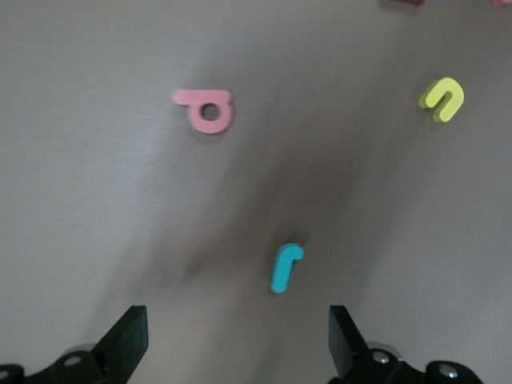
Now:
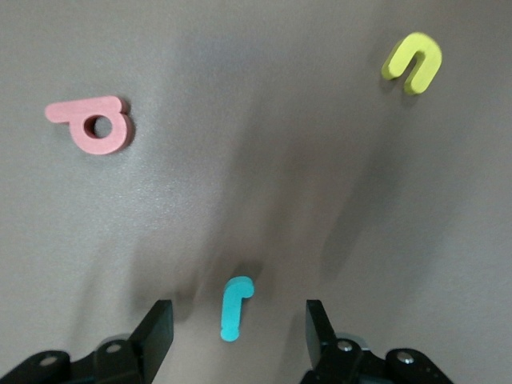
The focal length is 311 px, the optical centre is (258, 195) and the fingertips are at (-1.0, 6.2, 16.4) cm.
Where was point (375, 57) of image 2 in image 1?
[416, 91]
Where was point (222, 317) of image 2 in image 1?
[273, 272]
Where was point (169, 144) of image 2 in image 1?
[256, 132]
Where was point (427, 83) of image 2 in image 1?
[451, 115]
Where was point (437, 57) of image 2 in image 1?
[460, 97]
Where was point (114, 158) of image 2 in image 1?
[213, 137]
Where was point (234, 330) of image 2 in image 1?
[283, 284]
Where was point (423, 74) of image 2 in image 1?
[449, 108]
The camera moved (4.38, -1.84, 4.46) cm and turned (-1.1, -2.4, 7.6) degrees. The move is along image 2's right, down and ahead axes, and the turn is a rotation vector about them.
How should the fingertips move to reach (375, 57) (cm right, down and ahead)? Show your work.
Match in image 1: (416, 91)
Lens distortion: small
With the camera's turn undone = (416, 91) rotated by (1.1, 2.4, -7.6) degrees = (418, 60)
Parallax in x = 418 − 375 = 43 px
Pixels from centre = 418 − 258 = 160 px
Depth = (focal length × move right − pixels from centre × move ahead) ÷ parallax = (311 × 4.38 − 160 × 4.46) ÷ 43 = (1362.18 − 713.6) ÷ 43 = 648.58 ÷ 43 = 15.1 cm
Right of the camera = (x − centre x) × depth ÷ focal length = (375 − 258) × 15.1 ÷ 311 = 5.7 cm
Down from the camera = (y − centre y) × depth ÷ focal length = (57 − 195) × 15.1 ÷ 311 = -6.7 cm
From the fingertips = (right, down, depth) − fingertips = (5.7, -6.7, 15.1) − (-1.0, 6.2, 16.4) = (6.7, -12.9, -1.3) cm
Between the fingers? no
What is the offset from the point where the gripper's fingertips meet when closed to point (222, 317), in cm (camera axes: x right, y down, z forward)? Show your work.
Match in image 1: (273, 272)
Lens distortion: small
With the camera's turn undone = (273, 272) rotated by (1.1, 2.4, -7.6) degrees = (296, 262)
Parallax in x = 296 − 222 = 74 px
Pixels from centre = 296 − 258 = 38 px
Depth = (focal length × move right − pixels from centre × move ahead) ÷ parallax = (311 × 4.38 − 38 × 4.46) ÷ 74 = (1362.18 − 169.48) ÷ 74 = 1192.7 ÷ 74 = 16.1 cm
Right of the camera = (x − centre x) × depth ÷ focal length = (222 − 258) × 16.1 ÷ 311 = -1.9 cm
Down from the camera = (y − centre y) × depth ÷ focal length = (317 − 195) × 16.1 ÷ 311 = 6.3 cm
From the fingertips = (right, down, depth) − fingertips = (-1.9, 6.3, 16.1) − (-1.0, 6.2, 16.4) = (-0.9, 0.1, -0.3) cm
Between the fingers? yes
